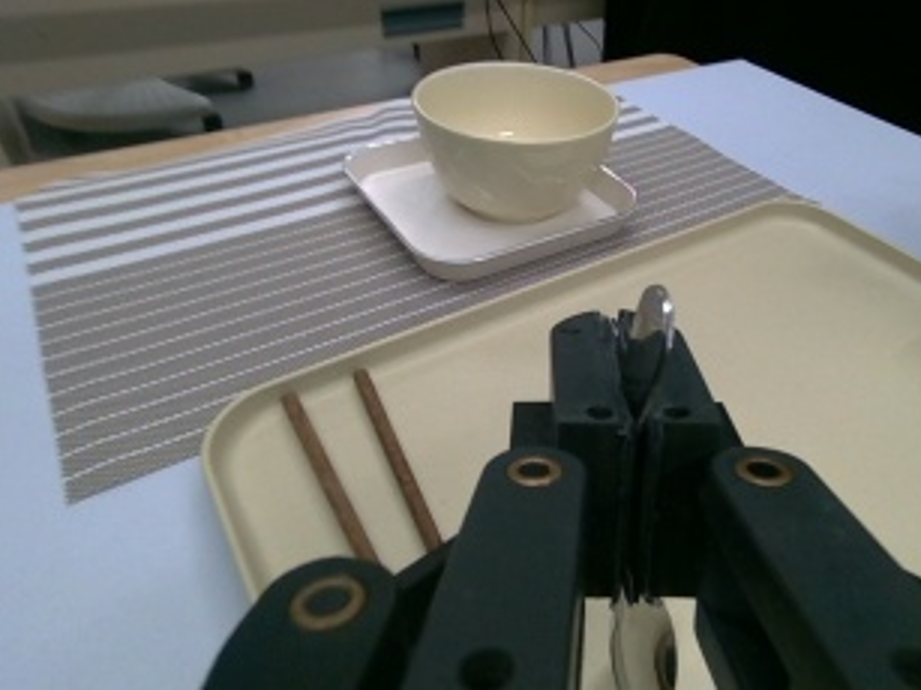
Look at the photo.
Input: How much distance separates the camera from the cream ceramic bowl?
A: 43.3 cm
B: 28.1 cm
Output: A
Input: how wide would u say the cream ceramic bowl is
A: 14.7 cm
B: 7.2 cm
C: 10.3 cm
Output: C
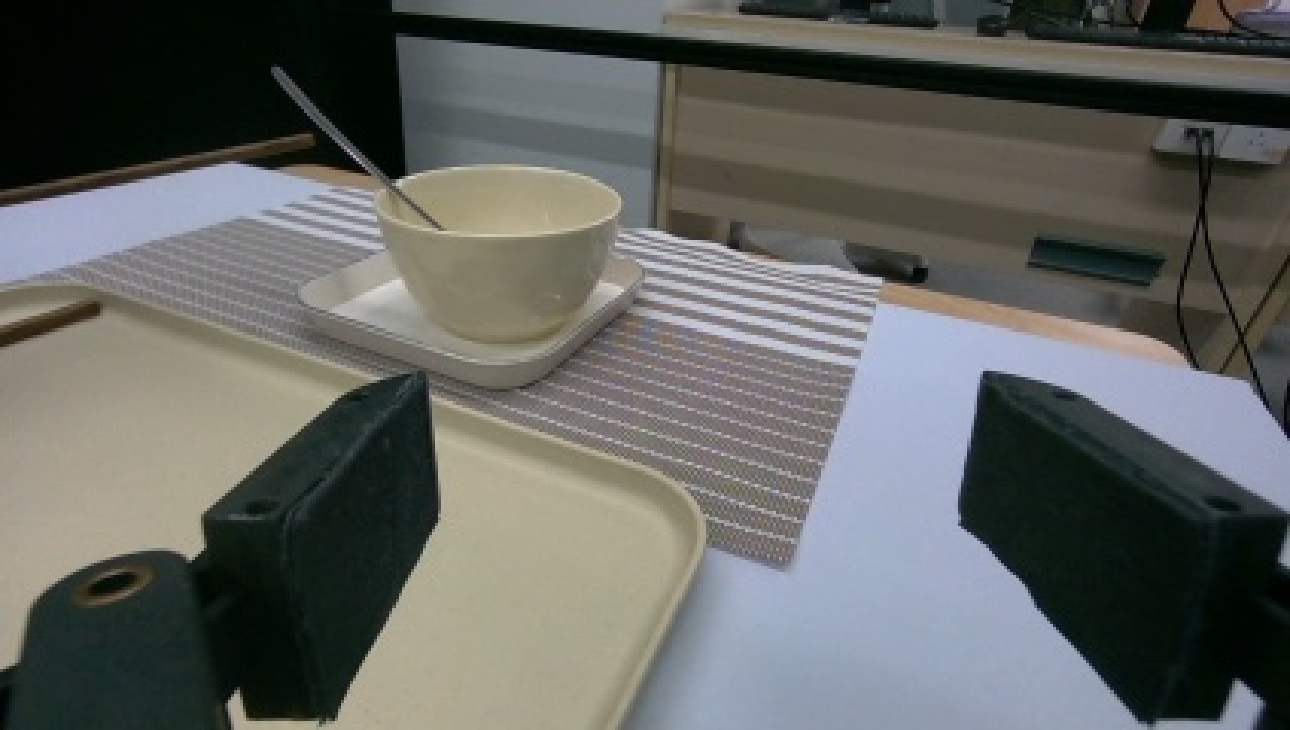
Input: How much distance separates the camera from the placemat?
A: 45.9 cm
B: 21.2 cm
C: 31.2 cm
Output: C
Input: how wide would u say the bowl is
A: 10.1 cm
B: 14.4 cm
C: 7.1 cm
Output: A
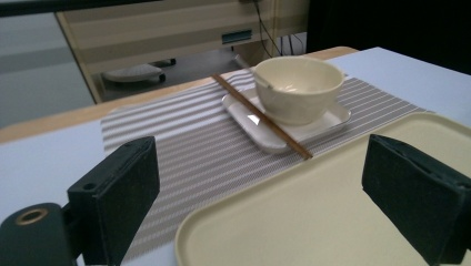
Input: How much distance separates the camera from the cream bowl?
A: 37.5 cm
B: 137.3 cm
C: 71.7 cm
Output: A
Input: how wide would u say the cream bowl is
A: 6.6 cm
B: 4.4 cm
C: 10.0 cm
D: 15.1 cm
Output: C
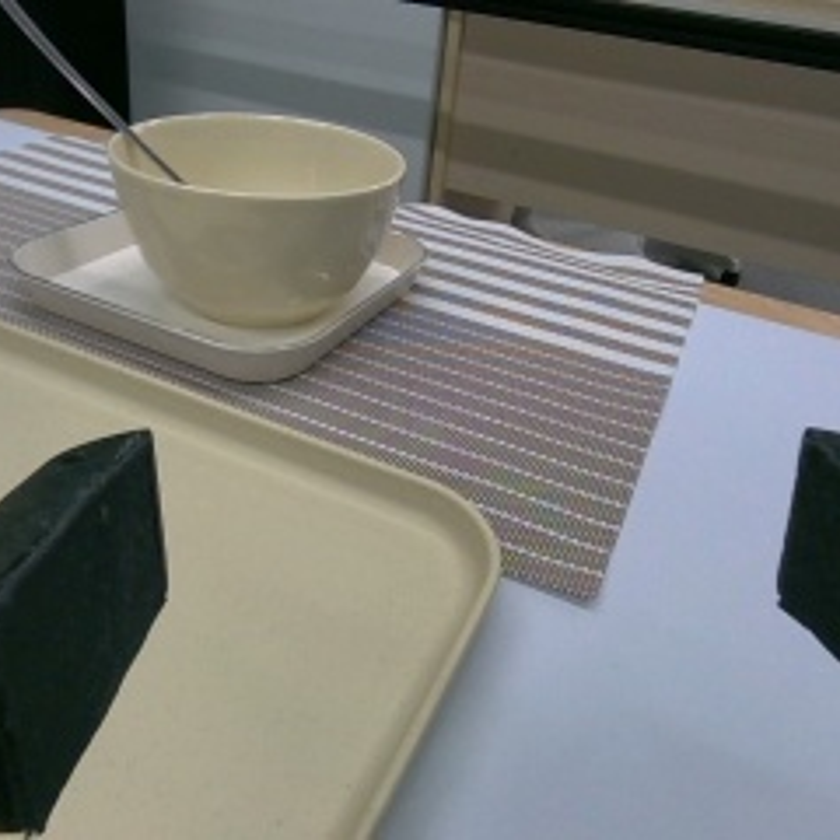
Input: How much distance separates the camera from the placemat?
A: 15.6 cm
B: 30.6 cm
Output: B
